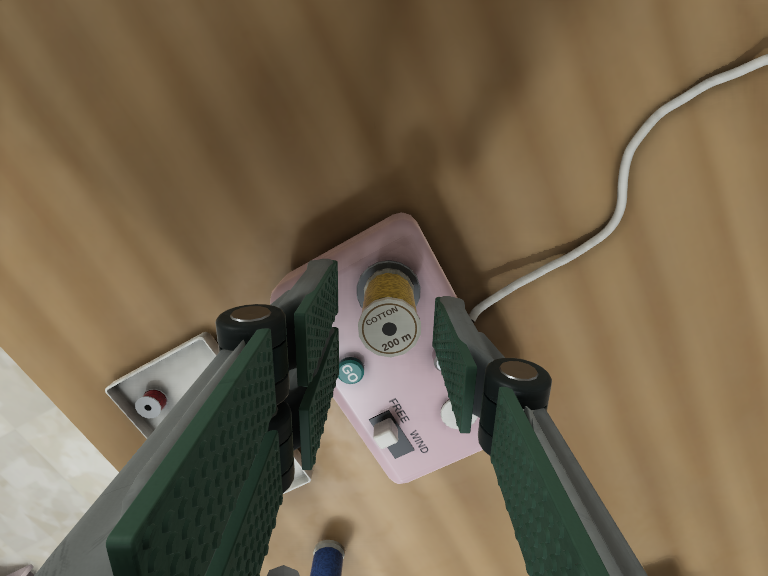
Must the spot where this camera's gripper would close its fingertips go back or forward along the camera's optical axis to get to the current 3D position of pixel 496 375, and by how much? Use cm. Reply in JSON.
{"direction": "back", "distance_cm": 5.3}

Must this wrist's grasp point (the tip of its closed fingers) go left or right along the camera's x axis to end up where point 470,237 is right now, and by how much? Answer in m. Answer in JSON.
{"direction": "right", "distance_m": 0.063}

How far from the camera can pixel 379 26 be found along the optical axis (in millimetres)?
252

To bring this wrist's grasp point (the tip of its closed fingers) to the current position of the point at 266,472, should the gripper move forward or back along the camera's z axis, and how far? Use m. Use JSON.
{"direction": "back", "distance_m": 0.064}

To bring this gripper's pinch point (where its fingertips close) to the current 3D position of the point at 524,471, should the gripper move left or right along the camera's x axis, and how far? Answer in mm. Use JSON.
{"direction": "right", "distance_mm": 32}

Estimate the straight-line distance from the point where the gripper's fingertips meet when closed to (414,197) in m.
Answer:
0.14

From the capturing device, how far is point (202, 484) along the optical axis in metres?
0.07

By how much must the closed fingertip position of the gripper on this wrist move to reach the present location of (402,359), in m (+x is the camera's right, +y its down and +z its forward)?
(0.011, 0.024, 0.090)

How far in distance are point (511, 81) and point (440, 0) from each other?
0.07 metres

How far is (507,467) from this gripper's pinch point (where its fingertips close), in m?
0.08

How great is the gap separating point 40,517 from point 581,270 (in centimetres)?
193.2

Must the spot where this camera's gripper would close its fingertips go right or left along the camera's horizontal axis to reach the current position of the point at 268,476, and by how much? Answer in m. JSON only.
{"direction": "left", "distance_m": 0.033}

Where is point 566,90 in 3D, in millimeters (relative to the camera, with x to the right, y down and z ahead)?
(120, -130, 263)

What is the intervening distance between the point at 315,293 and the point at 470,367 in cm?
5.8

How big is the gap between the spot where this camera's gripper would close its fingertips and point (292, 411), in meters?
0.05

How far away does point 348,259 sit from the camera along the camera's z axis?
24.5cm

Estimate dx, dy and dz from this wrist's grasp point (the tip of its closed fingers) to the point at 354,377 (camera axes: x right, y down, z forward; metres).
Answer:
(-0.020, 0.035, 0.086)

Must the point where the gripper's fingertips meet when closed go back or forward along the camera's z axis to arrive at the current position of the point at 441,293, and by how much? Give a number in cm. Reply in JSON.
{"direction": "forward", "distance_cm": 7.7}

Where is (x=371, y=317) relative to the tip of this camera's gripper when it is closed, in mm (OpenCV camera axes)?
(-7, -9, 18)

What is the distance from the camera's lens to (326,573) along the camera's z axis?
0.36 m
